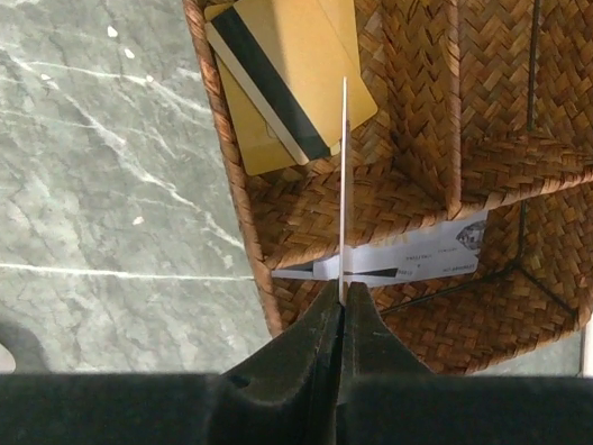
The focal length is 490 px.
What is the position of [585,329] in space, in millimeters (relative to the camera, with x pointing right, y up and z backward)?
(251, -93, -391)

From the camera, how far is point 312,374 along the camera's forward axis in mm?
77

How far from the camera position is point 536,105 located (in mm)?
286

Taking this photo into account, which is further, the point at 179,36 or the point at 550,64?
the point at 550,64

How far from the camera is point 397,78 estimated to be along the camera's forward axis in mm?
249

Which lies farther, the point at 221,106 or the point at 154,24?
the point at 154,24

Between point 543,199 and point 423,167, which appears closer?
point 423,167

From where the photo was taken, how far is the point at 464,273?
33.6cm

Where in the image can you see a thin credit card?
[344, 184]

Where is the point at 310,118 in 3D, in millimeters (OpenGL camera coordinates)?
(8, 55, -261)

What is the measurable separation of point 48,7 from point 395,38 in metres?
0.153

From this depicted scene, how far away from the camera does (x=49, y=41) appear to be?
22.7cm

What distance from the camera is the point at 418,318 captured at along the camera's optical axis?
0.318 meters

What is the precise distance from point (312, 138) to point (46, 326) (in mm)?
179

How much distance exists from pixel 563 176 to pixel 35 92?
25.3cm

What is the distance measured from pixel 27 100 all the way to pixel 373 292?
0.218m

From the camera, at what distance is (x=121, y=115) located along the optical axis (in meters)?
0.247

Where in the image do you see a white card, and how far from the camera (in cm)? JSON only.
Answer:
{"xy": [407, 259], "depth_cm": 31.6}

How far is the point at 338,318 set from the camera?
107 millimetres
